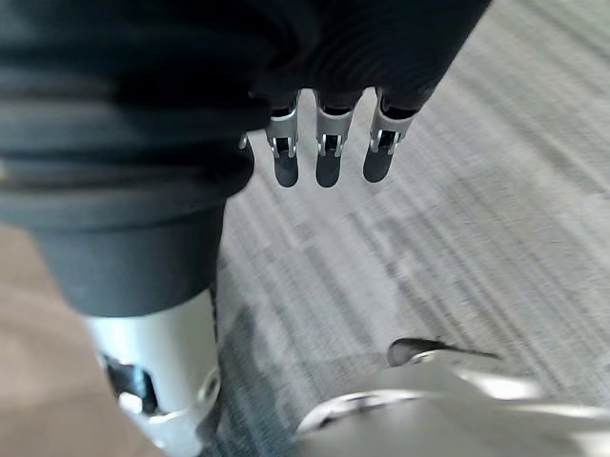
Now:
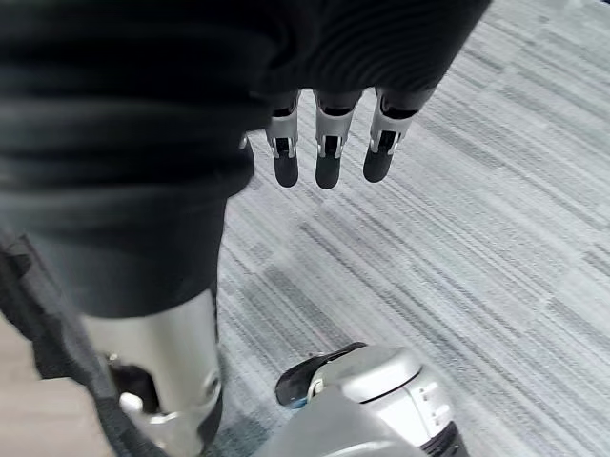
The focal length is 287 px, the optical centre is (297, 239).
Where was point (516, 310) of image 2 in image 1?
[604, 357]
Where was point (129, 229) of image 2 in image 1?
on the gripper
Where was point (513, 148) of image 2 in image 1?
out of view
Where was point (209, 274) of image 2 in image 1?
on the gripper
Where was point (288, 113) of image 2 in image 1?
on the gripper
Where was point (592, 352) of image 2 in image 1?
out of view
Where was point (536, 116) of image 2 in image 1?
out of view
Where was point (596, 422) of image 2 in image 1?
out of view
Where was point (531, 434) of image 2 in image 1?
out of view
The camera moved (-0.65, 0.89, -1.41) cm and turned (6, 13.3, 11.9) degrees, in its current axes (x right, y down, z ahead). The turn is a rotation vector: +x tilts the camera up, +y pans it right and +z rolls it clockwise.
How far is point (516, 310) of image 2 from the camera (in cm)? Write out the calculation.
Match in image 1: (604, 357)
Lens distortion: too large to triangulate
Depth ≈ 52.2 cm
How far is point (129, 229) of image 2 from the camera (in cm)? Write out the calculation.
Match in image 1: it moves with the camera, so can't triangulate
Depth ≈ 6.4 cm
